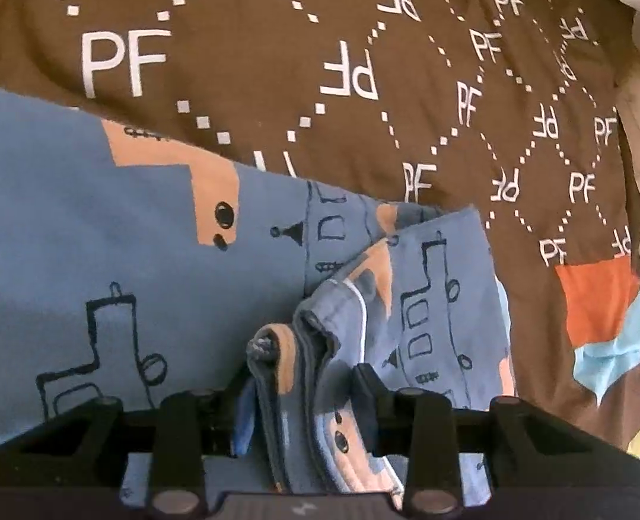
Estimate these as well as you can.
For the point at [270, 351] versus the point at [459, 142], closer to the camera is the point at [270, 351].
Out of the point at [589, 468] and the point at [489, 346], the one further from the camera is the point at [489, 346].
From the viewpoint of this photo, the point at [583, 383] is 28.5 cm away.
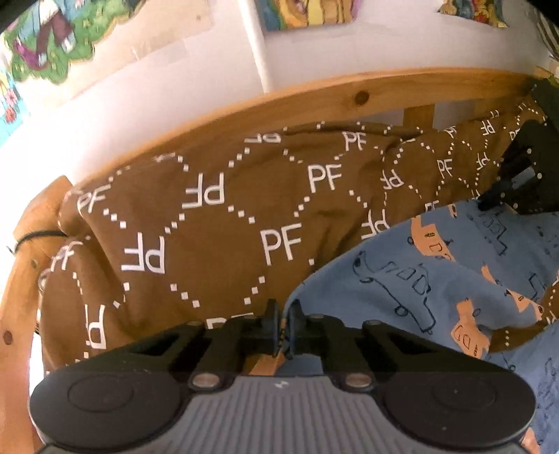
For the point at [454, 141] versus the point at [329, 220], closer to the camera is the point at [329, 220].
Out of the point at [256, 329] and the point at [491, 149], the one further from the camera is the point at [491, 149].
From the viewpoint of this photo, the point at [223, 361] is 6.8 cm away.
